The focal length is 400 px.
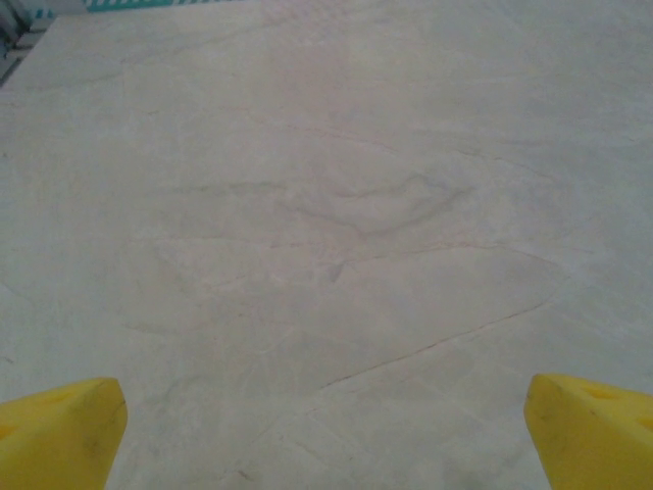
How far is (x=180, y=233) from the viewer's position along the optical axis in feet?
0.675

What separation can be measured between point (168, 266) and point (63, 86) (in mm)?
204

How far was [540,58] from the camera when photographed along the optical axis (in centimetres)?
26.6

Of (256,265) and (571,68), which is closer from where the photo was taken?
(256,265)

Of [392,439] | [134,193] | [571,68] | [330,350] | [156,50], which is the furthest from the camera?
[156,50]

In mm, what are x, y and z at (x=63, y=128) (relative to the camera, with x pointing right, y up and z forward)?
(-173, 80, 268)

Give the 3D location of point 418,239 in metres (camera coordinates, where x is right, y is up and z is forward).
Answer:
(0.047, 0.003, 0.191)

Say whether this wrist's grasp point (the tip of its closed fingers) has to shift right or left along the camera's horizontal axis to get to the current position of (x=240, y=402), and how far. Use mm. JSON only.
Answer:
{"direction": "left", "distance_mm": 32}

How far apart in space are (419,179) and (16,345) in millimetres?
208

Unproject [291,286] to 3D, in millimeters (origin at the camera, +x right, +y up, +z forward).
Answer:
(-13, -18, 182)

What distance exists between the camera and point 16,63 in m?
0.359

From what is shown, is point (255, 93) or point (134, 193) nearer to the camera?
point (134, 193)

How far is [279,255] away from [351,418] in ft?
0.264

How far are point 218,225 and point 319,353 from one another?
8.7 cm

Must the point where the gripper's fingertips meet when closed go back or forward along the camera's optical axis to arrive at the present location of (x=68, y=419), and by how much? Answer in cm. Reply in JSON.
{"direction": "back", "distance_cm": 1.8}

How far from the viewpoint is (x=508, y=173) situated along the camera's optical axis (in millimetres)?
210

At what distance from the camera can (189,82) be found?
0.286 m

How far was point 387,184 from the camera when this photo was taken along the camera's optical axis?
0.213 meters

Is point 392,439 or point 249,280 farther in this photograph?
point 249,280

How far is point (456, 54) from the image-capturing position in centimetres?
27.7

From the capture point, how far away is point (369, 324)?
169mm

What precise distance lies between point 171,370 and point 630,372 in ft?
0.585

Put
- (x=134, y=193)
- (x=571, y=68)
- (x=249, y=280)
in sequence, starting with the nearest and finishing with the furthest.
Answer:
(x=249, y=280) → (x=134, y=193) → (x=571, y=68)

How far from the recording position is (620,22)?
0.922 feet

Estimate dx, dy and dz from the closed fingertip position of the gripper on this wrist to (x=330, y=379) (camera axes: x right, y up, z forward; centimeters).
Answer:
(0.3, -1.7, 6.4)

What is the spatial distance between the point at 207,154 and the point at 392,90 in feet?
0.410

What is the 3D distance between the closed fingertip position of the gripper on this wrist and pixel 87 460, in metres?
0.051
